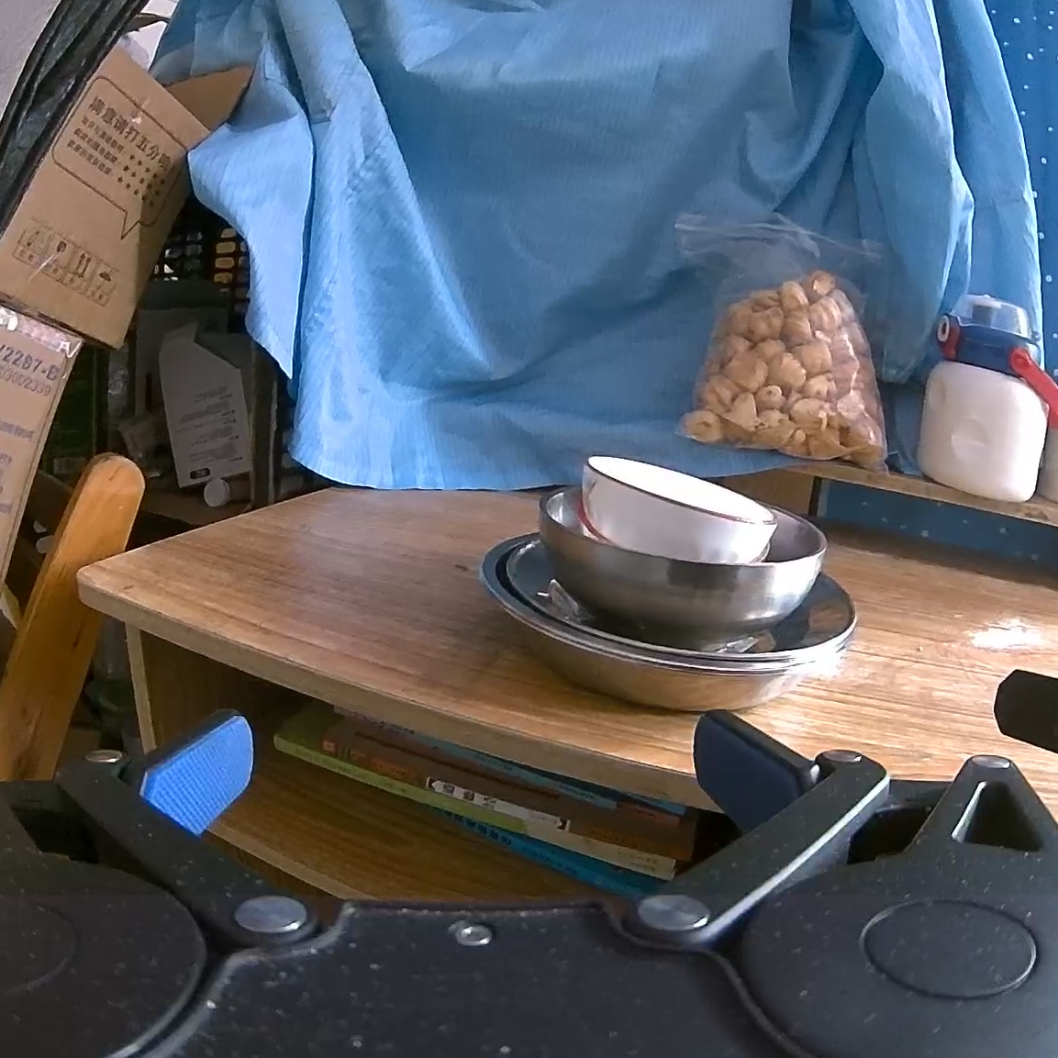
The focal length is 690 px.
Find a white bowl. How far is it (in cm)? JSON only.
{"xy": [636, 504], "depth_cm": 26.1}
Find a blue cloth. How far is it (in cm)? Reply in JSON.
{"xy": [473, 135], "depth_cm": 49.5}
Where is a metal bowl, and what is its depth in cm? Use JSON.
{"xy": [676, 604], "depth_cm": 24.7}
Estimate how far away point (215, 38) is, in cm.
48.1
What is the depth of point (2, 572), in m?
0.382
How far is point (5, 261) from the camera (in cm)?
33.3
